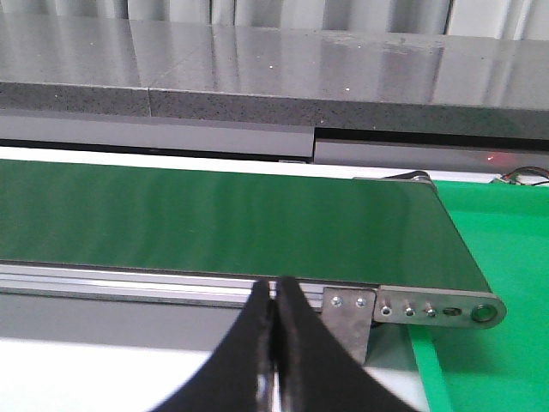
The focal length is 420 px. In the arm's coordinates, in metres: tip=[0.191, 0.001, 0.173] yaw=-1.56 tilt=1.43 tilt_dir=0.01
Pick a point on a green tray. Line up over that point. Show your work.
Green tray: pixel (506, 249)
Spot straight below the gripper: below the picture
Error right in the picture ~ 0.232 m
Error up in the picture ~ 0.265 m
Picture right, in the arm's axes = (cos(yaw), sin(yaw)) = (cos(-1.56), sin(-1.56)) = (0.011, -1.000)
Picture up, in the arm's axes = (-sin(yaw), cos(yaw)) = (1.000, 0.011)
Move = error right * picture right + error up * picture up = 0.232 * (0.011, -1.000) + 0.265 * (1.000, 0.011) = (0.268, -0.229) m
Target = tip + move = (0.191, 0.001) + (0.268, -0.229) = (0.459, -0.228) m
Length of the move = sqrt(0.268**2 + (-0.229)**2) = 0.353 m
Lined up to begin with (within 0.02 m)? 0.353 >= 0.02, so no
